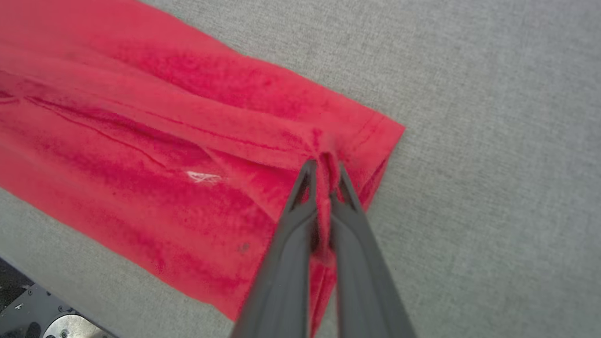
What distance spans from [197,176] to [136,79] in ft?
0.22

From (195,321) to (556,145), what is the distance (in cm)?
21.9

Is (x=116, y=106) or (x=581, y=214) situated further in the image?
(x=116, y=106)

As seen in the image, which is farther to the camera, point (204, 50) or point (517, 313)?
point (204, 50)

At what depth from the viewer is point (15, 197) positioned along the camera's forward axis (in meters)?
0.19

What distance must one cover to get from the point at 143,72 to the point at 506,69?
0.21 metres

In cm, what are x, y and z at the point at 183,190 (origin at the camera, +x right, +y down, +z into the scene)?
(-6.5, 1.1, 16.3)

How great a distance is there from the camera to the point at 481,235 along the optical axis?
0.14 meters

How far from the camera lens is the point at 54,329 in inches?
15.28

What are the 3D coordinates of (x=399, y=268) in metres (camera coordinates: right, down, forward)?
(0.051, 0.051, 0.145)

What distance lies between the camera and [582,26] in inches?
5.55

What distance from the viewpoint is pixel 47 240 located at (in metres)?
0.19

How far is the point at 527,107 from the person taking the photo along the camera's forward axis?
5.53 inches

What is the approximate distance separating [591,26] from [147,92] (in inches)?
10.15

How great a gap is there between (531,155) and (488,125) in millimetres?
26

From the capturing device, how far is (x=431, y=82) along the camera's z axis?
0.487 feet

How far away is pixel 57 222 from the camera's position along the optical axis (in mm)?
186

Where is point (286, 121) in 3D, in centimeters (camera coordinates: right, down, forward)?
(-0.7, -2.6, 15.1)

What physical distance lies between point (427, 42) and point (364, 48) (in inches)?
1.40

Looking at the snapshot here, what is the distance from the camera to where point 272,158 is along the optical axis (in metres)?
0.15
